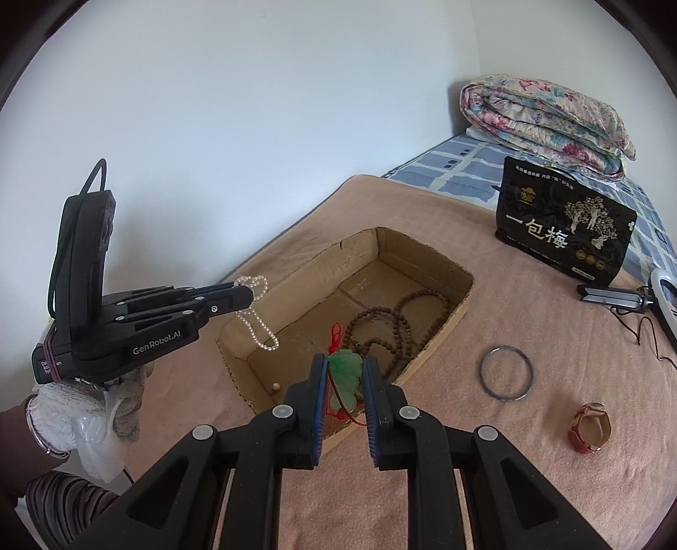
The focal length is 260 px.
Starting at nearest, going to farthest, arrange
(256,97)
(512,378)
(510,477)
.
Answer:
(510,477), (512,378), (256,97)

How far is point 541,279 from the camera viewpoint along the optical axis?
1.029 ft

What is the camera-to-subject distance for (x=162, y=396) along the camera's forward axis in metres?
0.29

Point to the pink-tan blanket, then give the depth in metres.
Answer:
(528, 322), 0.274 metres

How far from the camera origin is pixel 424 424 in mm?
66

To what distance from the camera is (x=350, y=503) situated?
0.19 metres

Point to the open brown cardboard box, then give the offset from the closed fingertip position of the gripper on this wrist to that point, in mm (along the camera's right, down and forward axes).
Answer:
[455, 312], offset (111, -19, 107)

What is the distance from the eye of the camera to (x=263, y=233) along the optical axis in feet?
1.56

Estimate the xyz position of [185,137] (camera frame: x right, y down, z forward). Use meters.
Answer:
(-0.231, -0.234, 0.285)

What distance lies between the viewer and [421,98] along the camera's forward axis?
2.082 ft

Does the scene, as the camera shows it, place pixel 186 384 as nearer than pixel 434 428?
No

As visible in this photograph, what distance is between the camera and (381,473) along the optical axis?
20.3 centimetres

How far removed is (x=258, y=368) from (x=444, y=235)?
0.36 meters

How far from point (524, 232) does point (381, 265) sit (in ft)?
0.80

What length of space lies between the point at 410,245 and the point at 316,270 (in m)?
0.13

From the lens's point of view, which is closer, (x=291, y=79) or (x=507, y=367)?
(x=507, y=367)

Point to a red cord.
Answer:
[335,339]

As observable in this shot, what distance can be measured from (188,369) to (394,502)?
12.40 inches

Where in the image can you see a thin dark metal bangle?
(507,372)

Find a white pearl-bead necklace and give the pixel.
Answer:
[253,317]

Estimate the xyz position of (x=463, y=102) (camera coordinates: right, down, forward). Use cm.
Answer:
(46.7, -72.9, 70.5)

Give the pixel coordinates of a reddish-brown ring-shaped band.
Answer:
[590,427]

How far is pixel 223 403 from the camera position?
0.28 meters
